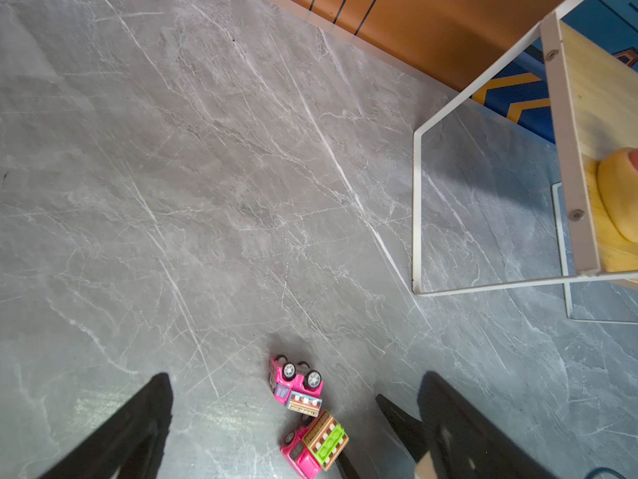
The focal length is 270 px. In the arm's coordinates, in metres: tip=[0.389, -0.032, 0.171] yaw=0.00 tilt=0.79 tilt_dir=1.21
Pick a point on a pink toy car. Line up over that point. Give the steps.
Pink toy car: pixel (295, 381)
Where the gripper would land: (235, 342)
Error right in the picture ≈ 0.047 m
Error up in the picture ≈ -0.028 m
Picture right, in the arm's axes = (cos(yaw), sin(yaw)) = (cos(0.00), sin(0.00)) = (1.000, 0.000)
Picture up, in the arm's axes = (-sin(yaw), cos(yaw)) = (0.000, 1.000)
Move = error right * picture right + error up * picture up = 0.047 * (1.000, 0.000) + (-0.028) * (0.000, 1.000) = (0.047, -0.028) m
Target = tip + move = (0.389, -0.032) + (0.047, -0.028) = (0.436, -0.060) m
Distance to move = sqrt(0.047^2 + (-0.028)^2) = 0.055 m
Lined up before moving (within 0.02 m)? 0.055 >= 0.02, so no
